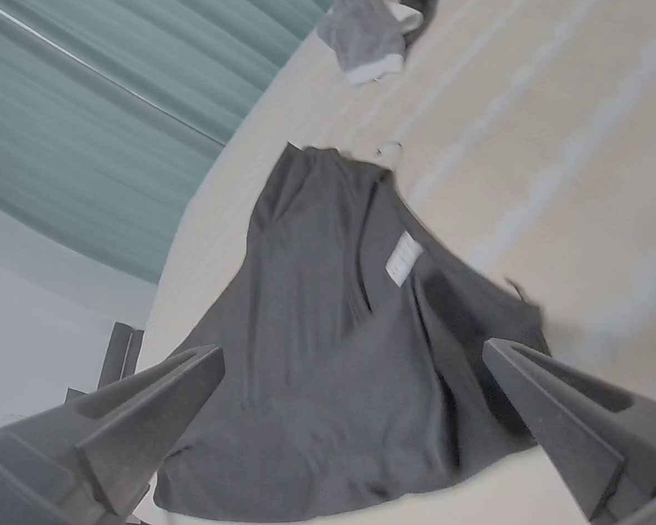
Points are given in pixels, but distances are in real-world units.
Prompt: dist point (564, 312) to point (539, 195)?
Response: 6.6 cm

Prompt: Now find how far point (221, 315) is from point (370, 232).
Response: 30.2 cm

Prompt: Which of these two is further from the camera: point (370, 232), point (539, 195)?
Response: Point (370, 232)

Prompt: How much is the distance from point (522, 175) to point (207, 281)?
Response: 58.1 cm

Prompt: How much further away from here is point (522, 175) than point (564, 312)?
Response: 3.5 cm

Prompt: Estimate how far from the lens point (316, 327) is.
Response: 24.8 cm

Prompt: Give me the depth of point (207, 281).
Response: 58.4 cm

